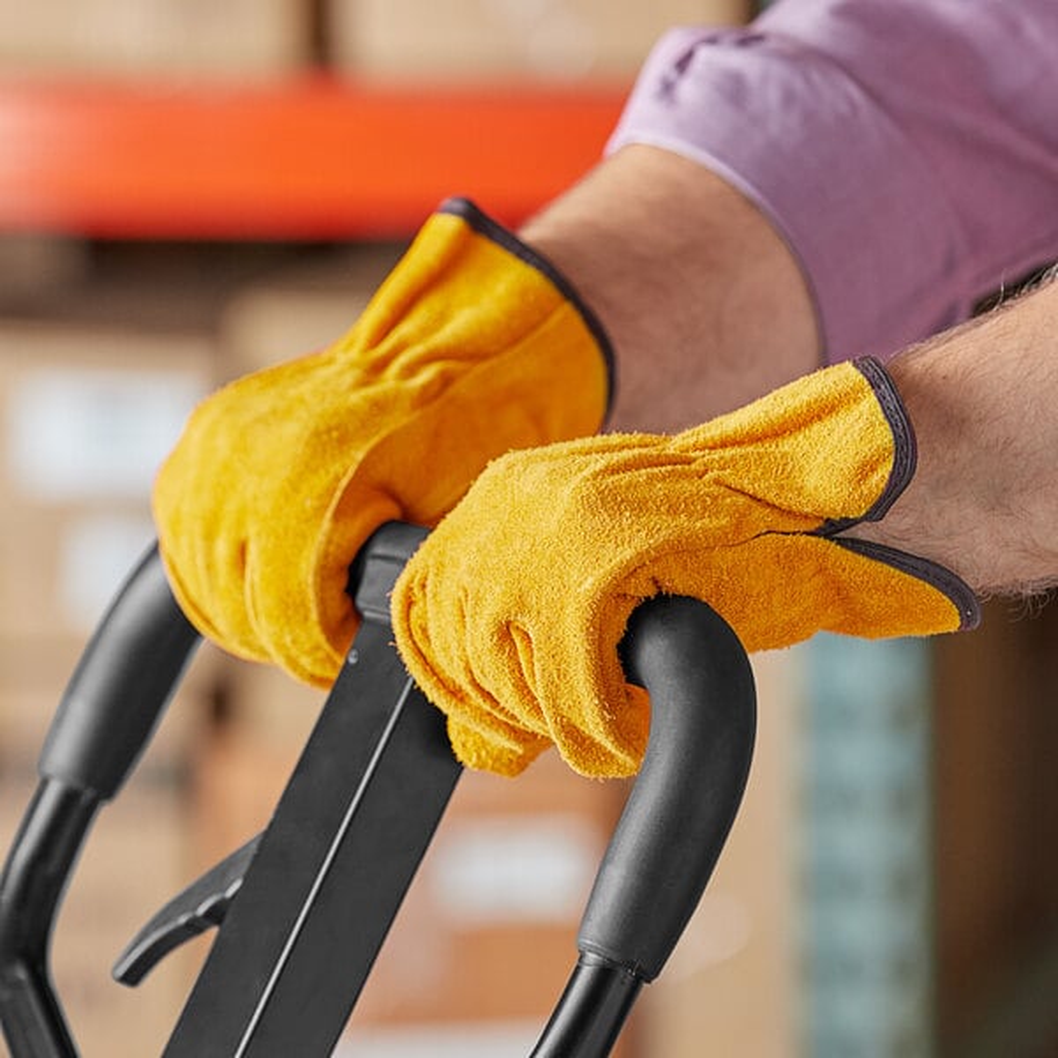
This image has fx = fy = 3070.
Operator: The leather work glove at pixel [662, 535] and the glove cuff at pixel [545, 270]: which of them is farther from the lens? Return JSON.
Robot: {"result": "glove cuff"}
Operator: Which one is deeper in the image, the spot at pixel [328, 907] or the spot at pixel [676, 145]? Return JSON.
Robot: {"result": "spot at pixel [676, 145]"}
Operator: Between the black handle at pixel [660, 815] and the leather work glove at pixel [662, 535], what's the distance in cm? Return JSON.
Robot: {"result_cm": 9.5}
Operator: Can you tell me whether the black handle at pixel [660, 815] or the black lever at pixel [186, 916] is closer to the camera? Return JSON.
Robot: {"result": "black handle"}
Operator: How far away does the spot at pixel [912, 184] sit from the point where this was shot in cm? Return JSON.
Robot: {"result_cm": 131.9}
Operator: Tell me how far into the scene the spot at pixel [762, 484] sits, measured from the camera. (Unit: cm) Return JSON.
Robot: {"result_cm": 104.0}
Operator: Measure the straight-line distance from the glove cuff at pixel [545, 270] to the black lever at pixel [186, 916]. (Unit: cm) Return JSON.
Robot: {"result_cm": 30.1}
